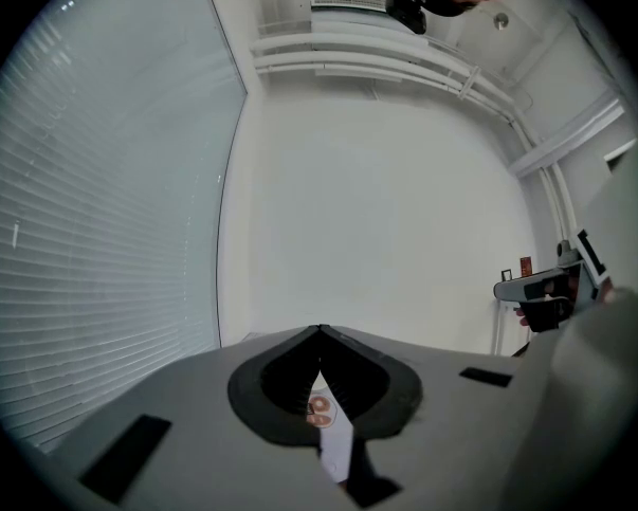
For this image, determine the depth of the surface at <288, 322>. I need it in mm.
868 mm
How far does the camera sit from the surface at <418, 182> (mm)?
961 mm
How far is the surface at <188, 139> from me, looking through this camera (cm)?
41.1 cm
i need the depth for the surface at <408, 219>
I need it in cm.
92.7 cm
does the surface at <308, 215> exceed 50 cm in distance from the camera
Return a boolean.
True
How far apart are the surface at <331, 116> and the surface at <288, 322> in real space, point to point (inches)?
60.3 in
